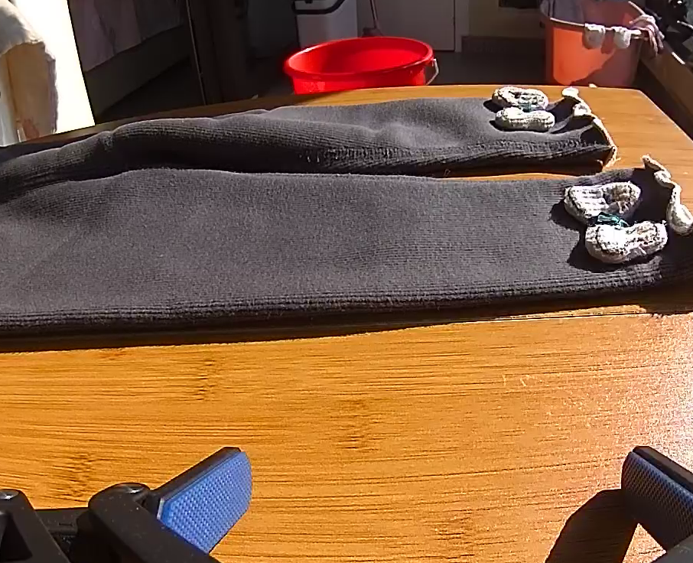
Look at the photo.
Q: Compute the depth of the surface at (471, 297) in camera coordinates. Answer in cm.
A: 20.6
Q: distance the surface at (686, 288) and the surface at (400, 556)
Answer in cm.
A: 16.0
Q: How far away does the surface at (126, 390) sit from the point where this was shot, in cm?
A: 19.6
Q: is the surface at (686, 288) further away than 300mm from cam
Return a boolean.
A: false
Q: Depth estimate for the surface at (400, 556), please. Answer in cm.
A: 13.6
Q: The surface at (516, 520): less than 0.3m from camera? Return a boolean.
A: true
